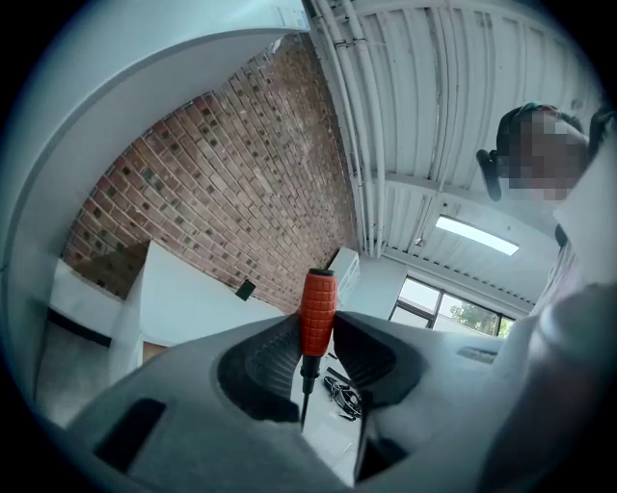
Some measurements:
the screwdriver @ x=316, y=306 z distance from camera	0.10 m
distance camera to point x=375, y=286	2.90 m
